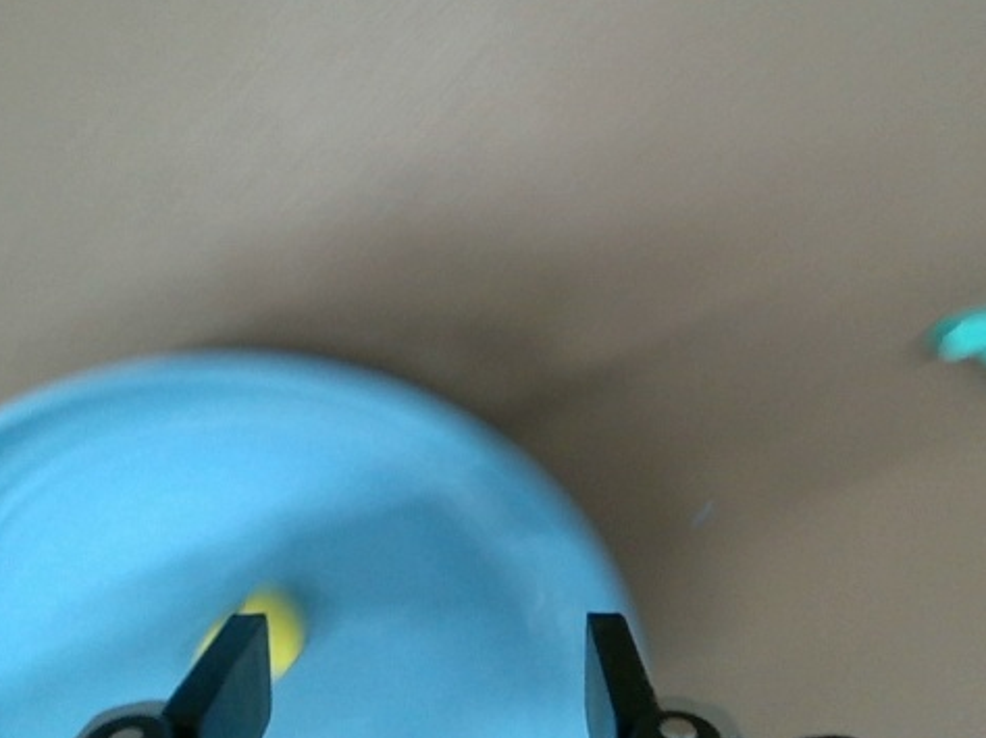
Input: Tell me how to nudge the arm so it's aiming right at the blue plate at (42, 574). Reply in plain English.
Output: Correction is 95 mm left and 4 mm up.
Input: What depth does the camera see the blue plate at? Reply in plain English.
Output: I'd estimate 195 mm.
